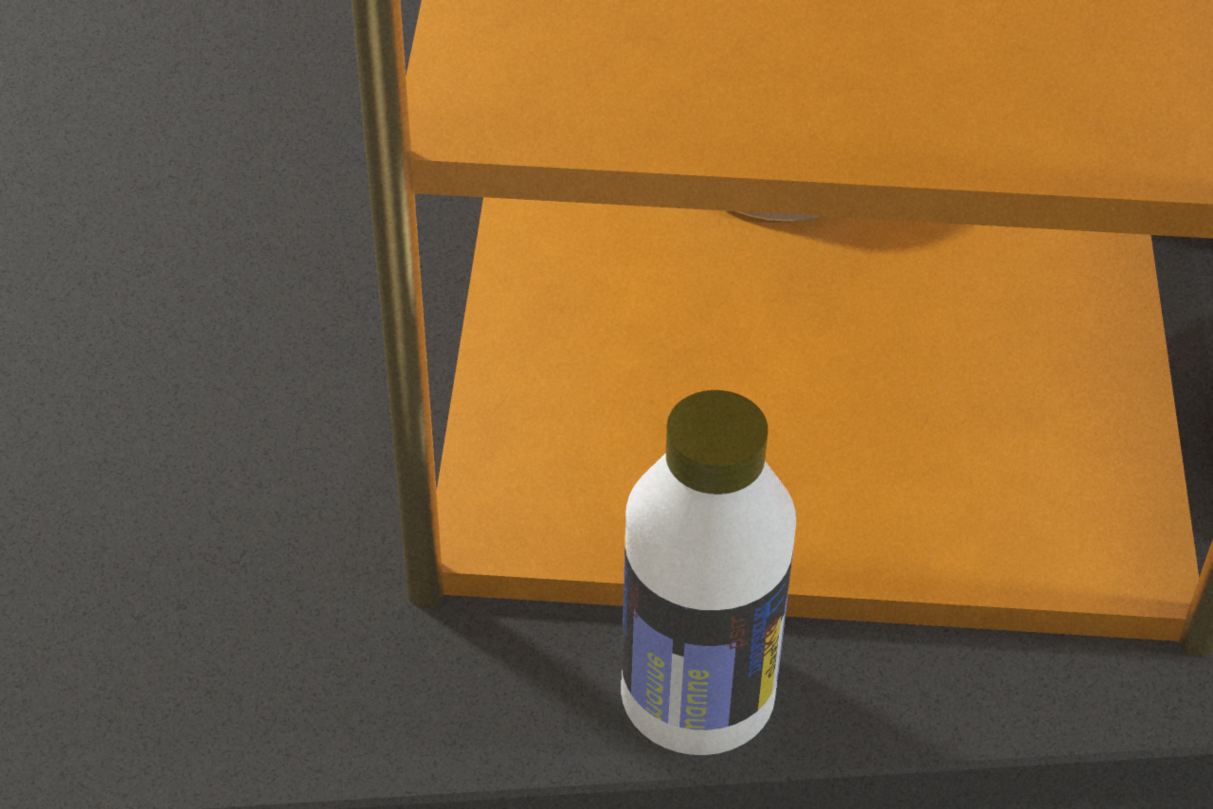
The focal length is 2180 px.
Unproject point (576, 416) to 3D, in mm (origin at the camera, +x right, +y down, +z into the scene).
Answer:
(-11, 4, 810)

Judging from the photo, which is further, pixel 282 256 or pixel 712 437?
pixel 282 256

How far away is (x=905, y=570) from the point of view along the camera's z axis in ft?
2.503

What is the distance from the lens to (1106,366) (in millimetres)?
830

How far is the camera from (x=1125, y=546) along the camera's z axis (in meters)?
0.771

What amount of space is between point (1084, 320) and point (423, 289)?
0.261 metres

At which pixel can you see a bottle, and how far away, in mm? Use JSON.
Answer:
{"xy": [706, 580], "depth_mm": 656}

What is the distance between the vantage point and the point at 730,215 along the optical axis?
88.4 cm

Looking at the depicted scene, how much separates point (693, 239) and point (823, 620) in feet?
0.606

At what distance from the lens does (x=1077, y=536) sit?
2.539ft

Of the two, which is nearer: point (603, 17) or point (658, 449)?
point (603, 17)

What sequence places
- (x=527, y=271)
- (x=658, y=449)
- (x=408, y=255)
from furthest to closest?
(x=527, y=271) → (x=658, y=449) → (x=408, y=255)

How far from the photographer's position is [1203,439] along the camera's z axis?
0.823 meters

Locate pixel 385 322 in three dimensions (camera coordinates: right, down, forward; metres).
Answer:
(-0.067, -0.025, 0.662)

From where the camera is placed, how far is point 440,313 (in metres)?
0.863

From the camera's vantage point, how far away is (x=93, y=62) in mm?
965

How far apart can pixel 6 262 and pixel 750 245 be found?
11.82 inches

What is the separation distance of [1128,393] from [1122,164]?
216 millimetres
